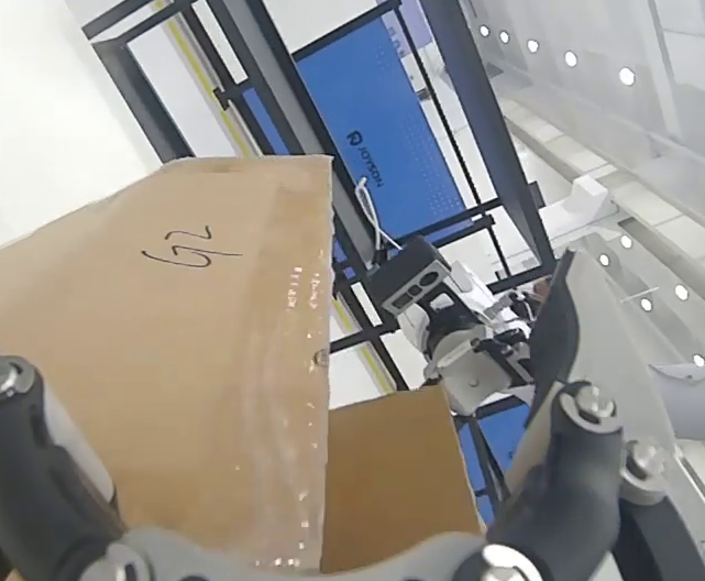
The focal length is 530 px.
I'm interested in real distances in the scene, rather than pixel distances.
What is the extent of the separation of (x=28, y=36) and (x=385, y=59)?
2673 millimetres

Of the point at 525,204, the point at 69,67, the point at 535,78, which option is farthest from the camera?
the point at 535,78

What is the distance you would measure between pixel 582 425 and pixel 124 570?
2.69 inches

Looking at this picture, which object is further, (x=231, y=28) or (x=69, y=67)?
(x=231, y=28)

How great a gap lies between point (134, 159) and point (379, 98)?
258.6 centimetres

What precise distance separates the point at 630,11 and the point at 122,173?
6539 mm

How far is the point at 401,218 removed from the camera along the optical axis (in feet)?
11.279

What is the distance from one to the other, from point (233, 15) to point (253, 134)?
230.4 centimetres

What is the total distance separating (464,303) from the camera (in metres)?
0.495

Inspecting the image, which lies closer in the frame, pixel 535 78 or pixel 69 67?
pixel 69 67

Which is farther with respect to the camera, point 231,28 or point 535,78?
point 535,78

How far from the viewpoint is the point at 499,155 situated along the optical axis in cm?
98.8

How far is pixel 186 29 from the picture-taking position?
280.8 centimetres

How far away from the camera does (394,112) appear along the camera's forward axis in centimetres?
306.8

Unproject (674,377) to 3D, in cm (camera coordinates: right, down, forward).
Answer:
(36.6, 9.8, 63.2)

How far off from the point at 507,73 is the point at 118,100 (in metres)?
7.414

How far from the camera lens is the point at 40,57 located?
517mm

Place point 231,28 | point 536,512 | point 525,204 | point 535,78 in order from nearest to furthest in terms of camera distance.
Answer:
point 536,512 < point 231,28 < point 525,204 < point 535,78

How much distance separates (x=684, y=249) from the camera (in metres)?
6.212

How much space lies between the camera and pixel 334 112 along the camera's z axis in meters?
3.048

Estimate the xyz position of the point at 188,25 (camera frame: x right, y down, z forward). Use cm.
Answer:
(-92.4, -149.5, 276.9)

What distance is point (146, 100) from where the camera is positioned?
1.142 meters

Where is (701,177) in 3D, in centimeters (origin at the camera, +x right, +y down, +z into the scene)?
(389.9, -125.7, 599.0)
